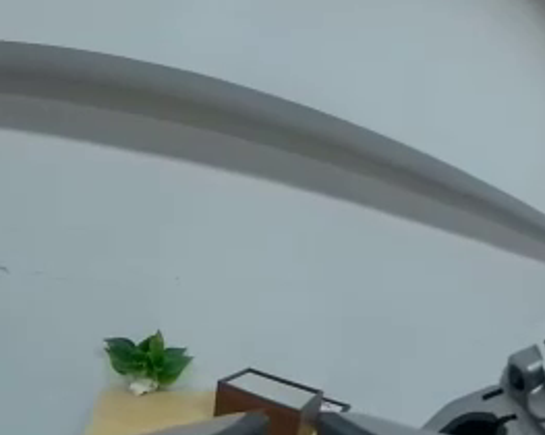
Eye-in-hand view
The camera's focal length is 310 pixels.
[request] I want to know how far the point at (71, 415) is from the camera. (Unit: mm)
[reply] 650 millimetres
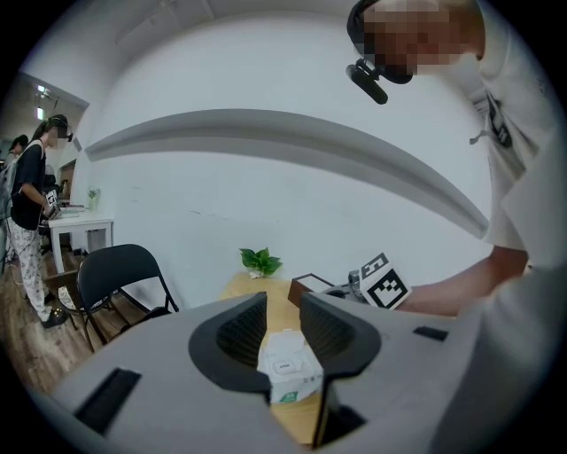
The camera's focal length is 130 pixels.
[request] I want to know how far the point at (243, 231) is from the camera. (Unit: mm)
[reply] 667 millimetres
